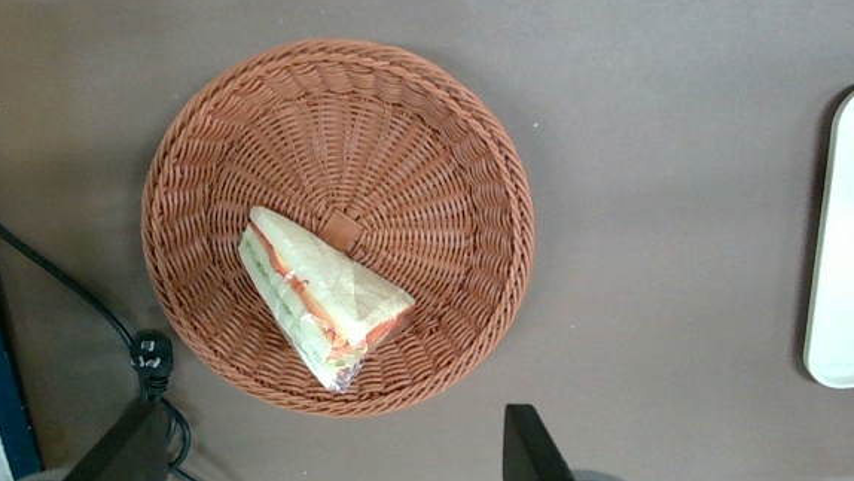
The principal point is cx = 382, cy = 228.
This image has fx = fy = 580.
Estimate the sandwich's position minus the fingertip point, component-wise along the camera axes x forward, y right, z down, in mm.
(228, -27, -7)
